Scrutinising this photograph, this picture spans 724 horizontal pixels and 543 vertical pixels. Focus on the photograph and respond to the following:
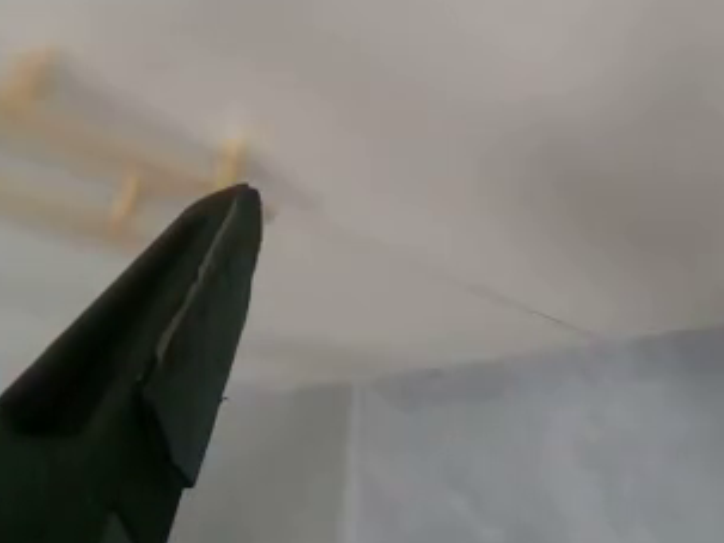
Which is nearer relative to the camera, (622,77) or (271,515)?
(622,77)

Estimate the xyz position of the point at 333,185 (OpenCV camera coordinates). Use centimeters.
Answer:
(-1.1, -3.8, 35.3)

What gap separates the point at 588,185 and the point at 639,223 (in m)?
0.049

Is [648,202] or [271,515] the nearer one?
[648,202]

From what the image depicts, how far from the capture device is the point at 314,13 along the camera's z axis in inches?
9.38

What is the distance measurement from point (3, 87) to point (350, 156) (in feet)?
0.411

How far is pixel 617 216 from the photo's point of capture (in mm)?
352

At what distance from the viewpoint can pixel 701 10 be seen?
21.3 centimetres

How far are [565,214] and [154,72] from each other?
18.5 centimetres

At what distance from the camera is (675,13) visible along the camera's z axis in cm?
21.5

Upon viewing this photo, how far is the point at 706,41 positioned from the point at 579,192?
0.113 meters

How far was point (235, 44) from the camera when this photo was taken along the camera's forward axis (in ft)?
0.852

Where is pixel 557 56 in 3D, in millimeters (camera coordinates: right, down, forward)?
(63, -69, 242)

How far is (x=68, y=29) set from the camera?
0.863ft

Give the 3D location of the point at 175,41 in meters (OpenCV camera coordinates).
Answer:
(-0.059, -0.074, 0.263)

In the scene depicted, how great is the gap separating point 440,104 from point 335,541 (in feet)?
2.658

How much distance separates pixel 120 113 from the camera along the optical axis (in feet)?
1.026

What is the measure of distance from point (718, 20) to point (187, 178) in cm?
23.3

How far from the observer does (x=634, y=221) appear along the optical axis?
355 millimetres

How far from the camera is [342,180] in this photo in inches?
13.64
